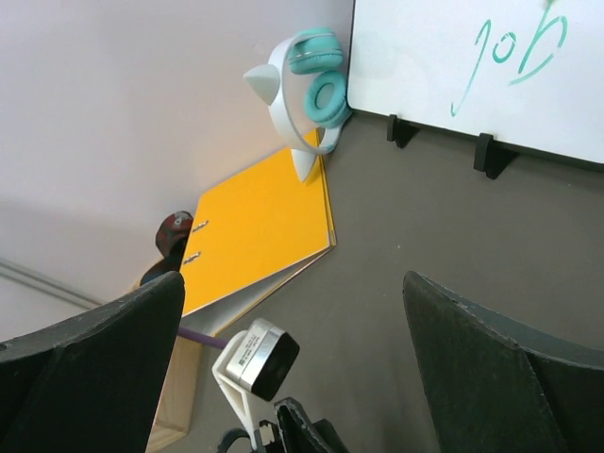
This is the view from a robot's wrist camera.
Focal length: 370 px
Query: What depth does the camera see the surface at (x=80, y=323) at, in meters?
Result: 0.091 meters
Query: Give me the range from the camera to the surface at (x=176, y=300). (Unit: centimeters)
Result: 14.0 centimeters
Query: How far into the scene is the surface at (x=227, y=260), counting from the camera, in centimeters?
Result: 55.0 centimeters
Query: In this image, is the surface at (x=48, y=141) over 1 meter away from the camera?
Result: no
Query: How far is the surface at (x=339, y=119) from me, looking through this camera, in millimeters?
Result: 583 millimeters
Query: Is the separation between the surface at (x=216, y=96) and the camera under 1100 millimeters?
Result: yes
